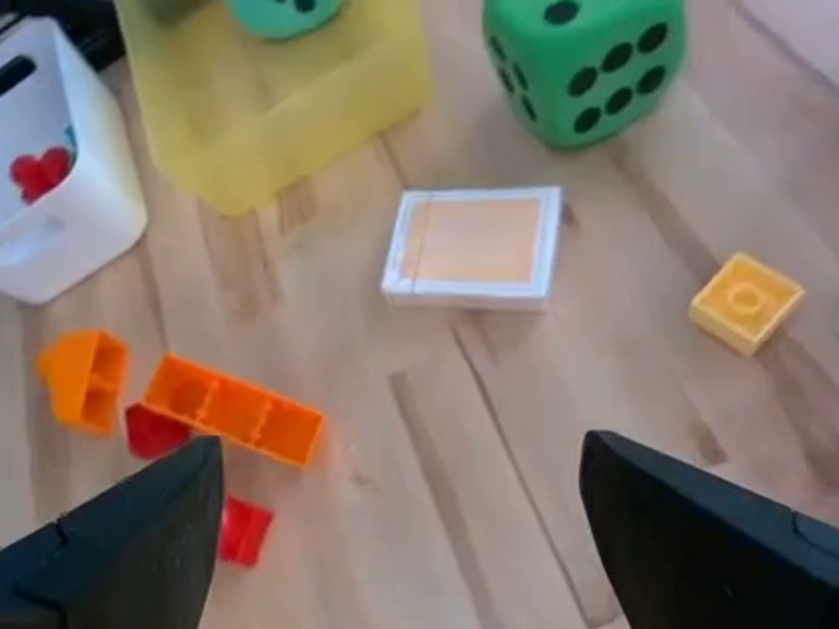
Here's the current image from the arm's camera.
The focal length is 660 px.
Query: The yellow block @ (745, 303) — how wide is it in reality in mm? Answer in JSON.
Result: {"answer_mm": 34}
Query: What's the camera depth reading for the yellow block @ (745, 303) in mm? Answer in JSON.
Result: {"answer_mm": 291}
